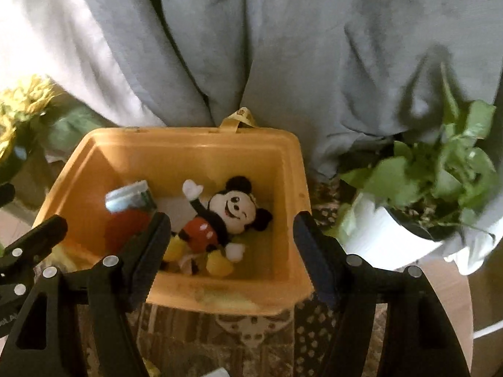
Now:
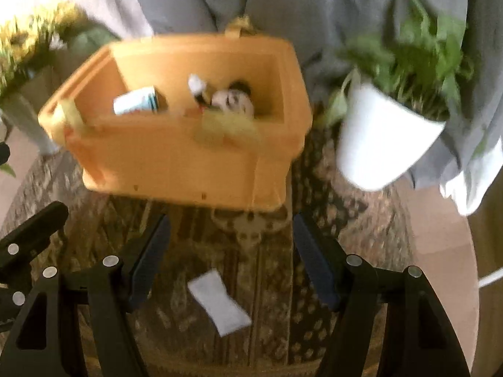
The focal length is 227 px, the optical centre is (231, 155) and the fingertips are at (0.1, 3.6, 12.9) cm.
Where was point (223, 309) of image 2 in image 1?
out of view
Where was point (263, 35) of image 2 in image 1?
[264, 128]
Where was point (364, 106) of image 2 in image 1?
[374, 225]
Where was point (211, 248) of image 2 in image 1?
[218, 348]
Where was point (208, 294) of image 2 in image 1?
out of view
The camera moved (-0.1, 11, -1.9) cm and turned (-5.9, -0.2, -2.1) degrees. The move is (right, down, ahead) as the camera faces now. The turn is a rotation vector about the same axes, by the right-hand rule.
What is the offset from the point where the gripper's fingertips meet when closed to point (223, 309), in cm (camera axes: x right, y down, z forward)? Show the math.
In image 1: out of view, so can't triangulate
Estimated depth ≈ 20.2 cm
Right of the camera ≈ -0.9 cm
Down from the camera ≈ 16.5 cm
From the fingertips = (right, down, depth) - fingertips = (-0.9, 16.5, 20.2) - (0.1, 3.6, 12.9) = (-1.0, 12.9, 7.3) cm
Would the fingertips close on that exact spot? no
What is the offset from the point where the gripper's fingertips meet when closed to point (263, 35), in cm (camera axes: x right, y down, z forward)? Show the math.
In image 1: (264, 128)
Lens distortion: too large to triangulate
Estimated depth ≈ 28.7 cm
Right of the camera ≈ 4.5 cm
Down from the camera ≈ -16.9 cm
From the fingertips = (right, down, depth) - fingertips = (4.5, -16.9, 28.7) - (0.1, 3.6, 12.9) = (4.4, -20.5, 15.8) cm
Would the fingertips close on that exact spot? no
